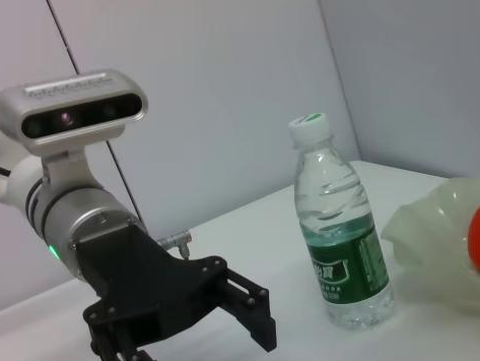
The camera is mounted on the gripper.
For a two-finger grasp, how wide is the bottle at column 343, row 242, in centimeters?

5.8 centimeters

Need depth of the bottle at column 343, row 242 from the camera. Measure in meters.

0.481 meters

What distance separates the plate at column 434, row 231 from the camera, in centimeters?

58.6 centimeters

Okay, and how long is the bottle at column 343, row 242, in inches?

7.1 inches

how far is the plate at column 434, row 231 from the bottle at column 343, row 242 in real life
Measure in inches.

5.5 inches

